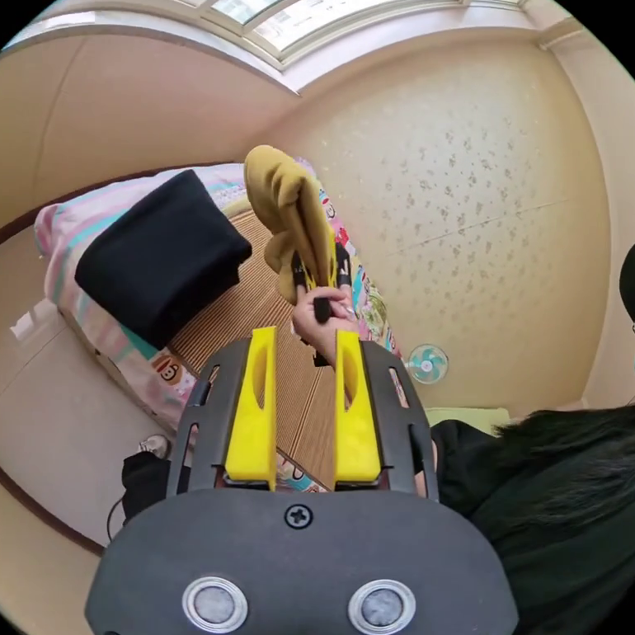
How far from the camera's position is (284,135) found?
1.770 metres

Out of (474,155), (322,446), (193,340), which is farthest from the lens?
(474,155)

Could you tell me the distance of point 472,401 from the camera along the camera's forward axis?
2702mm

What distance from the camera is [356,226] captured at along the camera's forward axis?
2.052m

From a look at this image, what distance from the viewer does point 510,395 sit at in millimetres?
2457

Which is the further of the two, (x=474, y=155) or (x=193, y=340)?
(x=474, y=155)

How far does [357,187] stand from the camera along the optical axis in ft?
6.123

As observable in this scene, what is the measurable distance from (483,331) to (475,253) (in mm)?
899

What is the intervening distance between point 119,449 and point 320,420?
107.9cm

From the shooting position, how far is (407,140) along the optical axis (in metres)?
1.529

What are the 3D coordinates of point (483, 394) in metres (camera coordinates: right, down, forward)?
(2.281, 1.001, 2.590)

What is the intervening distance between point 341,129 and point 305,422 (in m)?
2.202

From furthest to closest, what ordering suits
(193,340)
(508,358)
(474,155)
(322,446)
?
(508,358) → (474,155) → (322,446) → (193,340)

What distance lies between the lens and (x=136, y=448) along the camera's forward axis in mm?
871

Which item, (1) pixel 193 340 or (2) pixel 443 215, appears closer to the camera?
(1) pixel 193 340

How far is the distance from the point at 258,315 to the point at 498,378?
3.052 metres

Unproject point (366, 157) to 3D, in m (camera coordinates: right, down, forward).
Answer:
(0.419, -1.367, 1.705)

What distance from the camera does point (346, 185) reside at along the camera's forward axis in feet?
6.186

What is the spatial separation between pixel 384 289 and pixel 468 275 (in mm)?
840

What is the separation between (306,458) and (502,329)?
96.71 inches

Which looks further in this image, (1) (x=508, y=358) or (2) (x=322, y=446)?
(1) (x=508, y=358)

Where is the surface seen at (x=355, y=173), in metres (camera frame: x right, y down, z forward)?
(0.335, -1.252, 1.806)

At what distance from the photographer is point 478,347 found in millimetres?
2290
